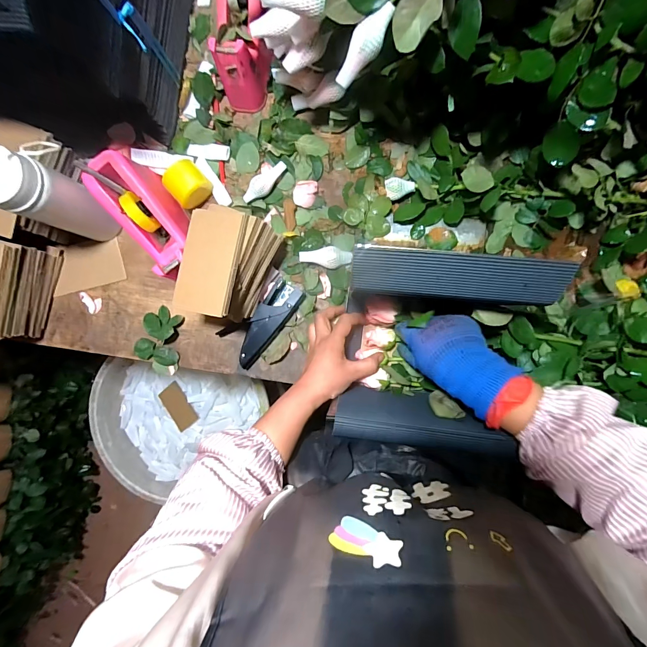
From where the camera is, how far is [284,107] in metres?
0.542

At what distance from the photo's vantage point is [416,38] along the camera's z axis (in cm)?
32.7

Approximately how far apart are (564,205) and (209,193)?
53.5 cm

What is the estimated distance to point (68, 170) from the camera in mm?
521

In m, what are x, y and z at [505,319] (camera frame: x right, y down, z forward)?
(0.215, -0.005, 0.402)

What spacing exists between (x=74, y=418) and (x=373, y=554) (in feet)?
4.652

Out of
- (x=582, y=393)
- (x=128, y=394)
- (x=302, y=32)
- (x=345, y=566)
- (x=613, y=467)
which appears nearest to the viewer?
(x=345, y=566)

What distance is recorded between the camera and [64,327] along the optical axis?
23.10 inches

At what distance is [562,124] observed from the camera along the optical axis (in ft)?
1.321

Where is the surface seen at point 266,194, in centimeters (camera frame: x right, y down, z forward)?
(-9.2, -20.7, 54.6)

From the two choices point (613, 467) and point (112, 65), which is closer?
point (613, 467)

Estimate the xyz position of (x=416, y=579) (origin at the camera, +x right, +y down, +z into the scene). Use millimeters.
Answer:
(56, 154, 205)

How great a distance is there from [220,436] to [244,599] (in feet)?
0.659

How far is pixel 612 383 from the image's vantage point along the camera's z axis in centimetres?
46.8

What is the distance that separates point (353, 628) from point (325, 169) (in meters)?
0.550

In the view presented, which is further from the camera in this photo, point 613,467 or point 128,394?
point 128,394

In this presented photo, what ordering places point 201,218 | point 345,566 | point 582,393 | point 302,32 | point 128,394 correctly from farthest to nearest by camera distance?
point 128,394 → point 201,218 → point 302,32 → point 582,393 → point 345,566

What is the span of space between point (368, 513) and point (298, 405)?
19.8 cm

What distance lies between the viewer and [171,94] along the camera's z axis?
0.536 meters

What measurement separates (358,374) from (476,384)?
156mm

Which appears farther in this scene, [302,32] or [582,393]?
[302,32]

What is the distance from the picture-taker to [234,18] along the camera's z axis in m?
0.484

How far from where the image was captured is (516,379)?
352mm
